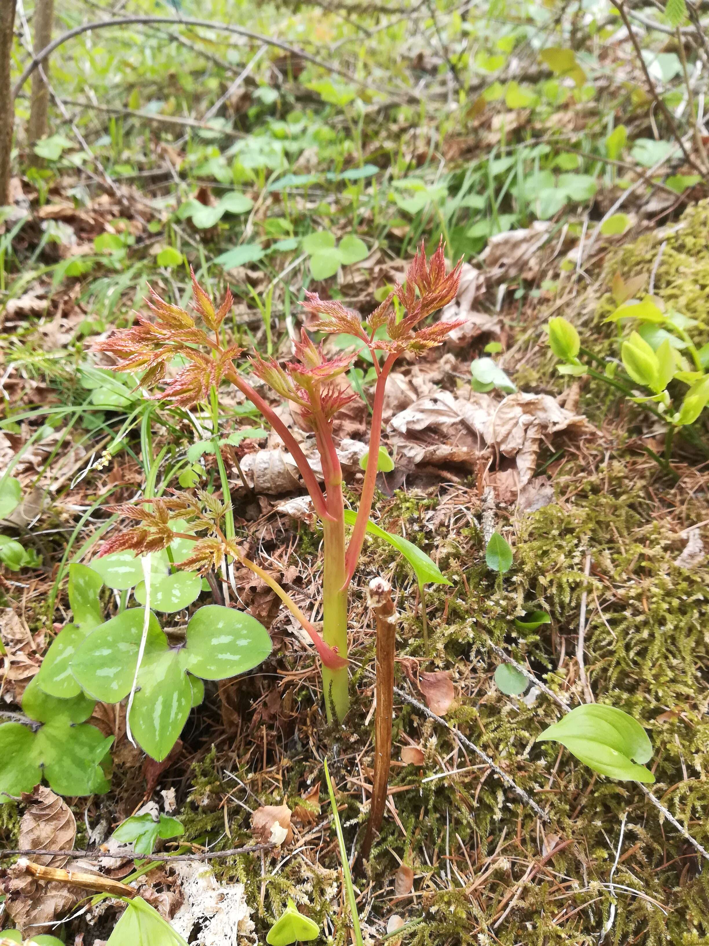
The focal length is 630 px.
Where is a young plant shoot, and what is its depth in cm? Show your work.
Position in the image: (306, 409)
Endpoints: (314, 296), (329, 716)
Size in the image = √((329 - 314)² + (716 - 296)²) = 420 px
True size ≈ 13.9 cm
Depth = focal length · true size / size in the image = 630 · 13.9 / 420 = 20.9 cm
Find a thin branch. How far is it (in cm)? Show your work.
Position in the image: (191, 22)
Endpoints: (40, 50), (418, 98)
Size in the image = √((418 - 40)² + (98 - 50)²) = 381 px
True size ≈ 31.3 cm
Depth = focal length · true size / size in the image = 630 · 31.3 / 381 = 51.8 cm
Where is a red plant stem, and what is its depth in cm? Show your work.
Position in the image: (335, 575)
Endpoints: (321, 414), (340, 720)
Size in the image = √((340 - 321)² + (720 - 414)²) = 307 px
True size ≈ 11.2 cm
Depth = focal length · true size / size in the image = 630 · 11.2 / 307 = 23.0 cm
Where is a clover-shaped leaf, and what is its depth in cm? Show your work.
Position in the image: (165, 667)
Endpoints: (84, 690), (268, 637)
Size in the image = √((268 - 84)² + (690 - 637)²) = 191 px
True size ≈ 7.6 cm
Depth = focal length · true size / size in the image = 630 · 7.6 / 191 = 25.1 cm
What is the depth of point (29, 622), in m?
0.314
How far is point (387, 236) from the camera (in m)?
0.511
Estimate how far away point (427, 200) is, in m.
0.473
